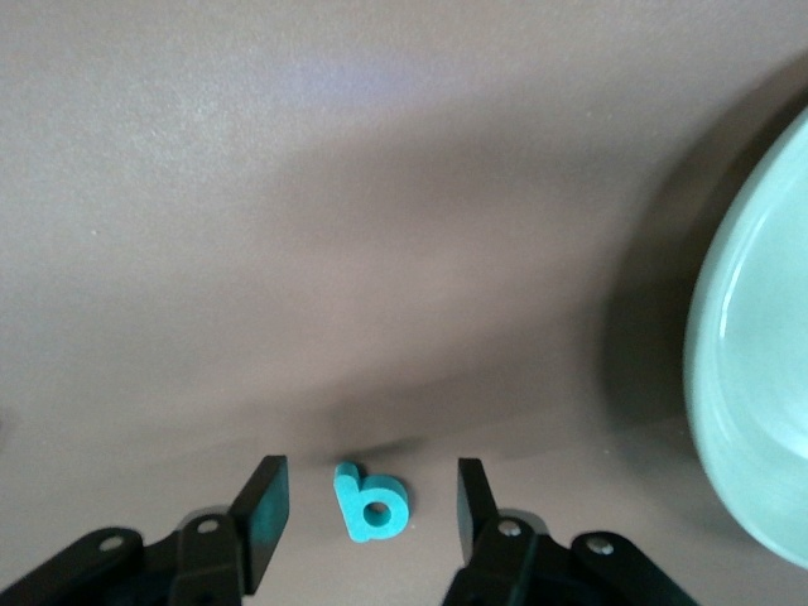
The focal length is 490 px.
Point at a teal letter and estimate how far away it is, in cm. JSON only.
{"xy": [374, 505], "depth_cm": 18.6}
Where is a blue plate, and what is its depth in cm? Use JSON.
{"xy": [748, 325], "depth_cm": 16.1}
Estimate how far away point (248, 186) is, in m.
0.152
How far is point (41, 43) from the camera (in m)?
0.139
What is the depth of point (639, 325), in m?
0.168
